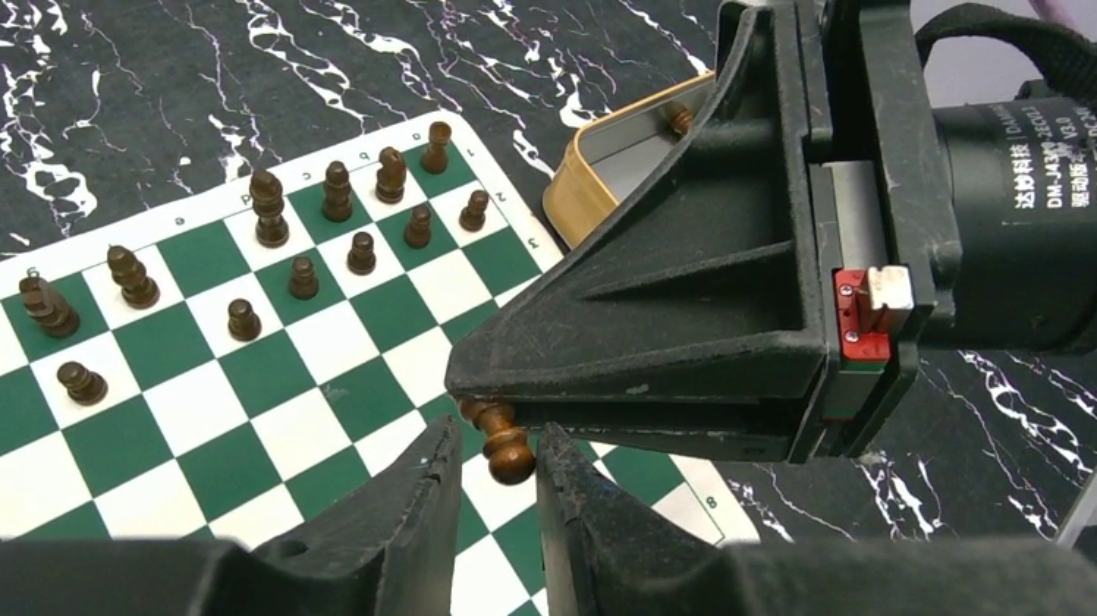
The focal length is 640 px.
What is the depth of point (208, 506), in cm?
29.2
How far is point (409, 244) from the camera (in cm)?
36.8
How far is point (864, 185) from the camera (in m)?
0.13
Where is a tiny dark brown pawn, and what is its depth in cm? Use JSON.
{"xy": [79, 380], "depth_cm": 27.8}
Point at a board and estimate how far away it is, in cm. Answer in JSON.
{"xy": [239, 431], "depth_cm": 30.8}
